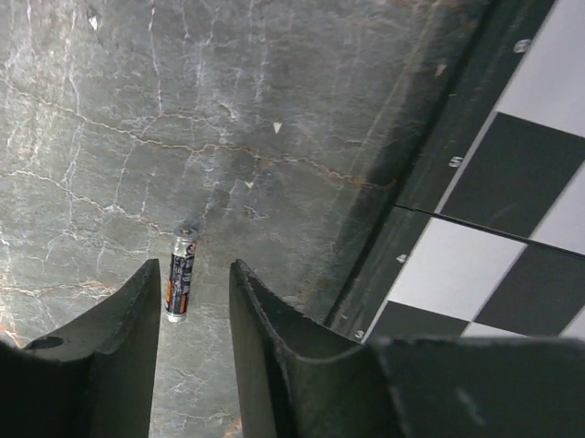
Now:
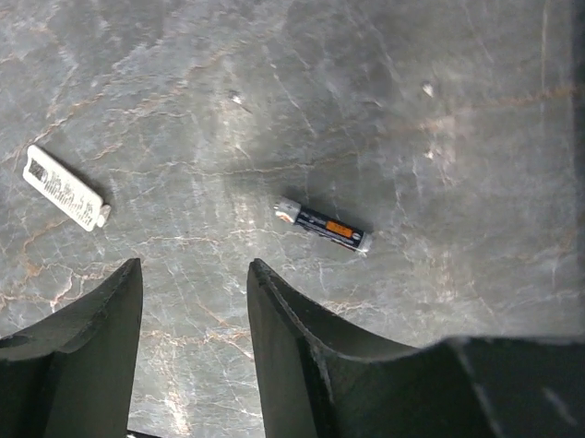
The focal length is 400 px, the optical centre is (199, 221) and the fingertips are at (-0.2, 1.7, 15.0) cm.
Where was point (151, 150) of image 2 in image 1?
out of view
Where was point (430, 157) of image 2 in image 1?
[249, 186]
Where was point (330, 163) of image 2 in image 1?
[161, 147]
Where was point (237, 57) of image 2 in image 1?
out of view
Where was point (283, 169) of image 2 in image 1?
[110, 129]
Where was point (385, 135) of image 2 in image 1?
[223, 146]
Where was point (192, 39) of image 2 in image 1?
out of view
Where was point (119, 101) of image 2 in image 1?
out of view
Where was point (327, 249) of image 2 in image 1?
[118, 231]
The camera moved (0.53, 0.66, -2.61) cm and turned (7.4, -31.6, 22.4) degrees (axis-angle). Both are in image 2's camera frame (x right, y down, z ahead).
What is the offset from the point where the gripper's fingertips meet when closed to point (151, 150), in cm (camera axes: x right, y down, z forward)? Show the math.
Match in image 1: out of view, so can't triangulate
Estimated depth ~ 19.6 cm
Right of the camera = (x - centre x) * depth / focal length = (151 - 199) * 19.6 / 400 = -2.4 cm
Down from the camera = (y - centre y) * depth / focal length = (150 - 221) * 19.6 / 400 = -3.5 cm
From the fingertips = (right, down, depth) - fingertips = (-2.4, -3.5, 19.6) - (-0.2, 1.7, 15.0) = (-2.2, -5.2, 4.6) cm
Between the fingers? no
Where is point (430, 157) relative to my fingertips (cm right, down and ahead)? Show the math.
Match in image 1: (249, 186)
Lens distortion: small
Corrected for the turn = (249, 186) rotated by (-7.4, 31.6, -22.4) degrees = (498, 164)
Disparity in x = 498 - 430 = 68 px
Pixels from centre = 498 - 199 = 299 px
Depth = (focal length * move right - pixels from centre * move ahead) / disparity = (400 * 0.53 - 299 * (-2.61)) / 68 = (212 - (-780.39)) / 68 = 992.39 / 68 = 14.6 cm
Right of the camera = (x - centre x) * depth / focal length = (430 - 199) * 14.6 / 400 = 8.4 cm
Down from the camera = (y - centre y) * depth / focal length = (157 - 221) * 14.6 / 400 = -2.3 cm
From the fingertips = (right, down, depth) - fingertips = (8.4, -2.3, 14.6) - (-0.2, 1.7, 15.0) = (8.6, -4.0, -0.4) cm
Between the fingers? no
